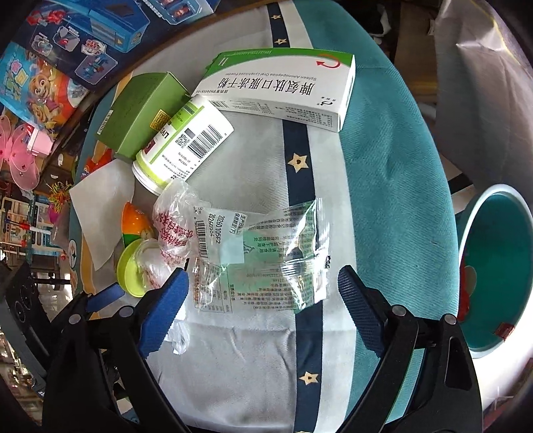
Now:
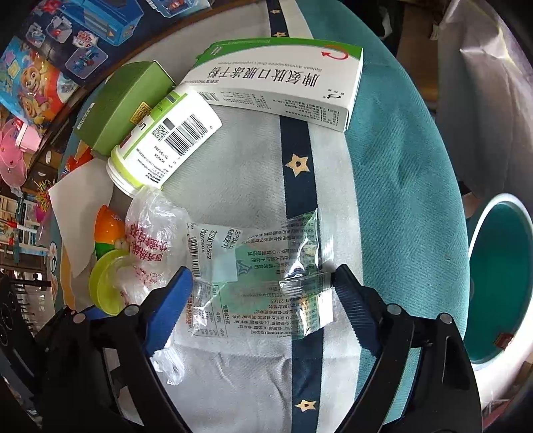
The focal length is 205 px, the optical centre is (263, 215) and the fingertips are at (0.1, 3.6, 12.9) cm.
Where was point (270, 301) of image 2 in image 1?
[272, 280]
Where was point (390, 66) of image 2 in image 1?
[382, 67]
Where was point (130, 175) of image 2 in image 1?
[155, 176]
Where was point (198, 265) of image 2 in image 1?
[206, 247]
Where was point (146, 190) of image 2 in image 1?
[173, 186]
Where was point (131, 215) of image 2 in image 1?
[159, 206]
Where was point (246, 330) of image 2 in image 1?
[248, 306]
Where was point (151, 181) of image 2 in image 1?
[176, 181]
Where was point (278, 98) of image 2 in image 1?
[279, 106]
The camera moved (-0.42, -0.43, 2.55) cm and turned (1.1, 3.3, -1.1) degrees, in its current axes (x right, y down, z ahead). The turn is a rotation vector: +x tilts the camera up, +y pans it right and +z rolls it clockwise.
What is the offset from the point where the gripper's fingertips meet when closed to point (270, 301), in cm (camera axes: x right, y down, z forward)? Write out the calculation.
In image 1: (272, 280)
Lens distortion: too large to triangulate
Estimated depth ≈ 10.7 cm
Right of the camera ≈ 0.4 cm
Down from the camera ≈ 4.8 cm
From the fingertips = (right, down, depth) − fingertips = (0.4, 4.8, 10.7) − (0.1, 3.6, 12.9) = (0.3, 1.2, -2.2) cm
Between the fingers? yes
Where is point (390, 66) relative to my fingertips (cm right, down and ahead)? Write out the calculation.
In image 1: (382, 67)
Lens distortion: too large to triangulate
Estimated depth ≈ 13.0 cm
Right of the camera ≈ 12.4 cm
Down from the camera ≈ -14.5 cm
From the fingertips = (right, down, depth) − fingertips = (12.4, -14.5, 13.0) − (0.1, 3.6, 12.9) = (12.3, -18.1, 0.1) cm
Between the fingers? no
